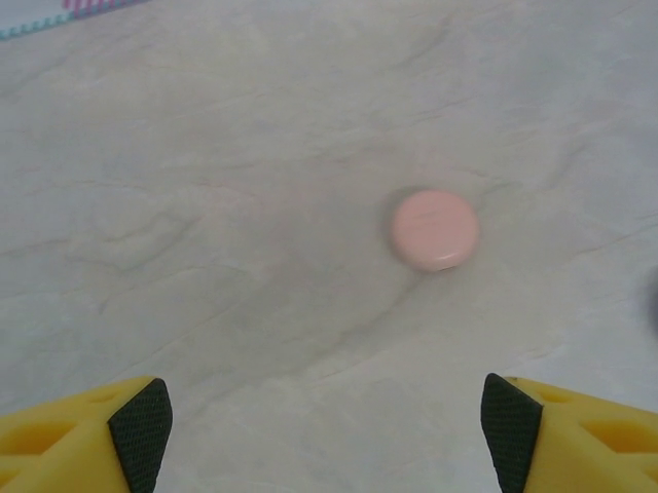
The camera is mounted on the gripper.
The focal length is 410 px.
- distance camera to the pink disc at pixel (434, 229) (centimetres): 23
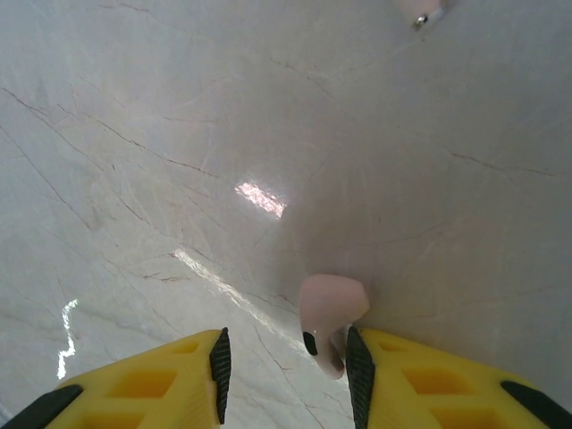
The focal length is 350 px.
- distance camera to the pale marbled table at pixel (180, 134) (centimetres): 9
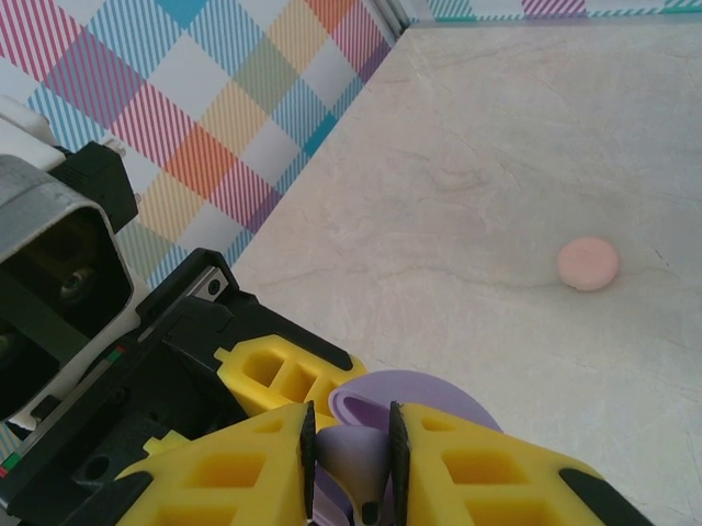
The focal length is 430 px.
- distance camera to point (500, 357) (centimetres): 40
